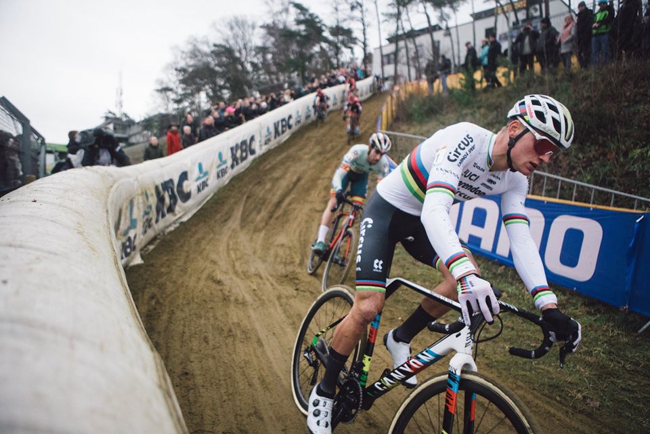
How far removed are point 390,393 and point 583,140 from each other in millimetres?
6628

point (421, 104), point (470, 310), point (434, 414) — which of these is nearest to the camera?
point (470, 310)

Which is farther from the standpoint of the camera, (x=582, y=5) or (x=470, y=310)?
(x=582, y=5)

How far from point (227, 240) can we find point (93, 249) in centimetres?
532

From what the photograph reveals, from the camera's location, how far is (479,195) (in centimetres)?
273

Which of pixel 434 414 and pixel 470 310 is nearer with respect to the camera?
pixel 470 310

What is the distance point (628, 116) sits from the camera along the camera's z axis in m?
6.71

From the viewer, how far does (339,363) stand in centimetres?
255

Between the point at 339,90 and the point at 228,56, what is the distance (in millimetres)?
17333

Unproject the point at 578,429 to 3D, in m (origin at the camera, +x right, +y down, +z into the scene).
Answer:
(2.12, 1.78, 3.03)

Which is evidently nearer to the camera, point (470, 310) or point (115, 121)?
point (470, 310)

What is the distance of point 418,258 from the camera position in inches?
115

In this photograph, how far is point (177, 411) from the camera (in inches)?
54.9

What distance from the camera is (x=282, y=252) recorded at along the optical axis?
7016 millimetres

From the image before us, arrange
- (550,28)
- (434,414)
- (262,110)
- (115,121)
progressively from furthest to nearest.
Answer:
(115,121) → (262,110) → (550,28) → (434,414)

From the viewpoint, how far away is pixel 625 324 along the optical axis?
4.41 metres

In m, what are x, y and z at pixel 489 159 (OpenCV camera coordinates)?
(1.11, -0.38, 2.44)

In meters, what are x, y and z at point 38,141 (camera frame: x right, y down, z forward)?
(-4.83, -1.27, 6.12)

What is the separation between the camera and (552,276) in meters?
5.24

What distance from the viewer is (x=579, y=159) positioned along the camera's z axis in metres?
6.91

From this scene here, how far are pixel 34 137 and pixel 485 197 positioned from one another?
7502 millimetres

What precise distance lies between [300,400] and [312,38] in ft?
124

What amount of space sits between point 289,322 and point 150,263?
9.93 ft
